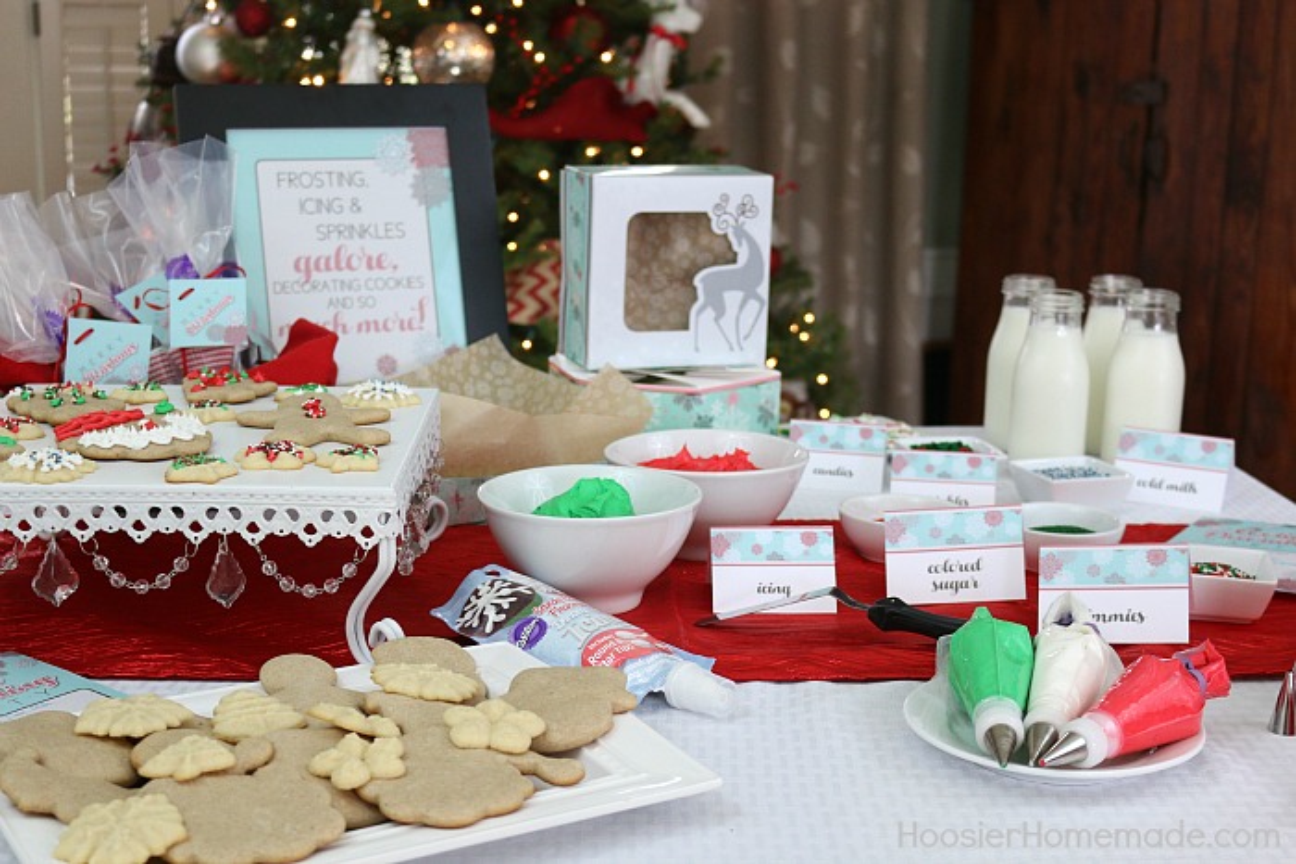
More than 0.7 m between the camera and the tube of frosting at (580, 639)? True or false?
True

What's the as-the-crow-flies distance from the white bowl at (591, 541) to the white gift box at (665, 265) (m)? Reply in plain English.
The straight-line distance between the white bowl at (591, 541) and the white gift box at (665, 265) is 0.48 m.

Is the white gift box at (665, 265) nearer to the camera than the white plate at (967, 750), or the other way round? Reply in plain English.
Of the white plate at (967, 750) and the white gift box at (665, 265), the shallower in depth is the white plate.

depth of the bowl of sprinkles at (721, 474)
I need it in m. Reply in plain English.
The z-distance from the camera to the bowl of sprinkles at (721, 474) is 1.74 m.

